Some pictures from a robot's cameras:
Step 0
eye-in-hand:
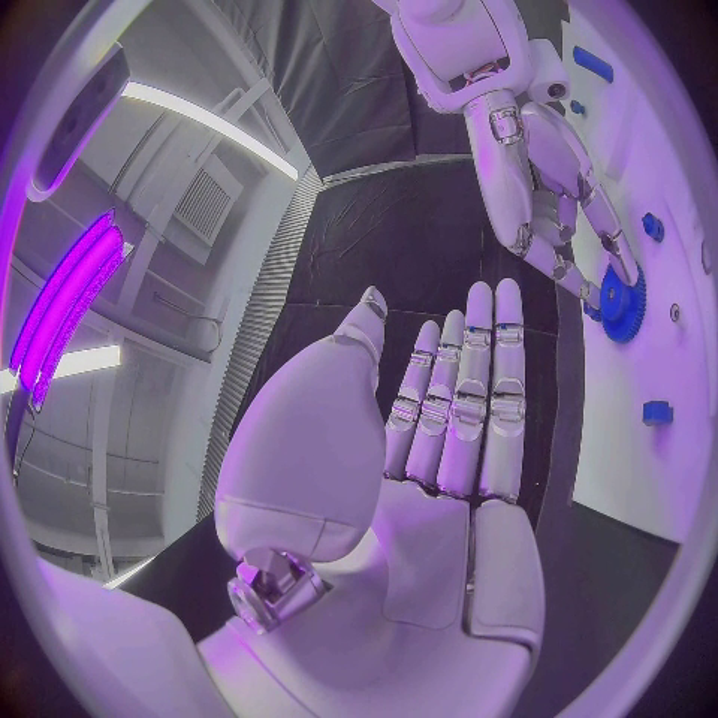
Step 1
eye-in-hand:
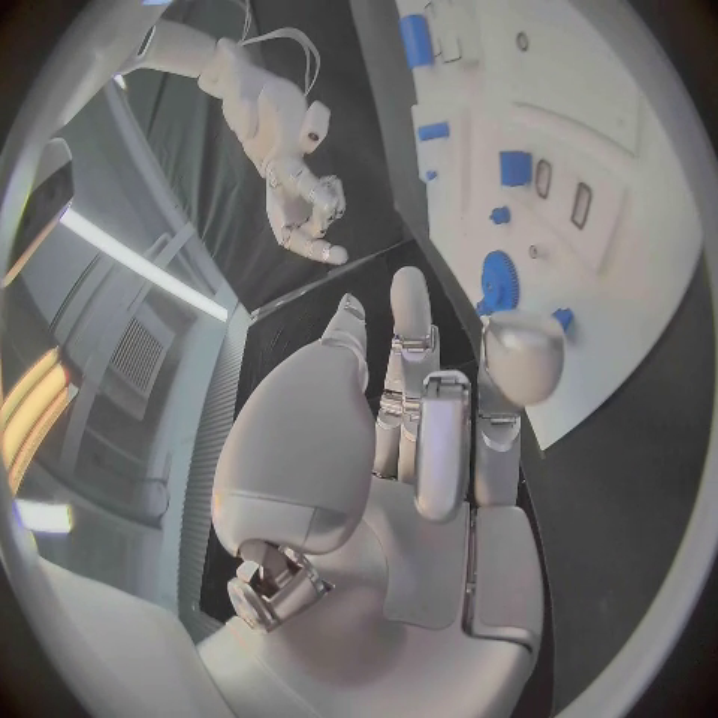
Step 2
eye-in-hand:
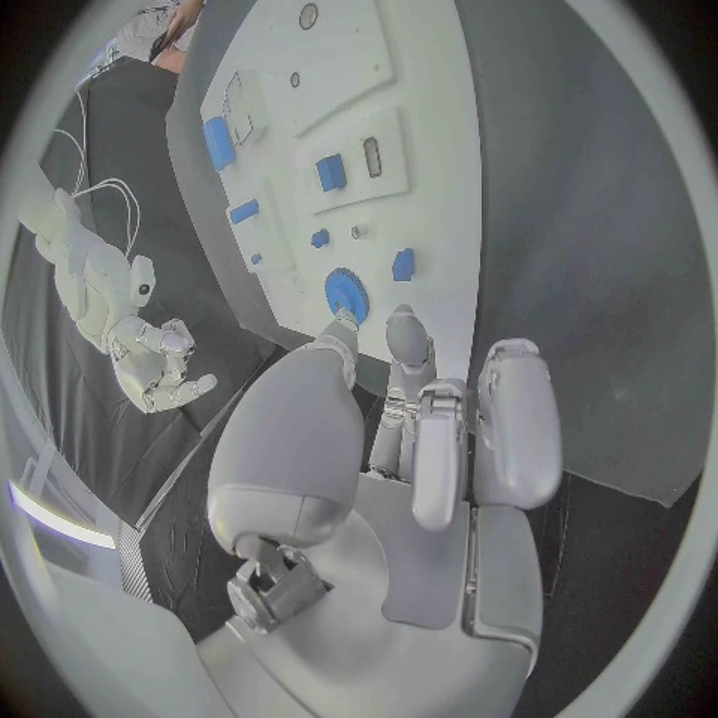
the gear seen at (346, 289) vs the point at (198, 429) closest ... the gear seen at (346, 289)
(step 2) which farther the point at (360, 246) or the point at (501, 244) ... the point at (360, 246)
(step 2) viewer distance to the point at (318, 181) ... 16 centimetres
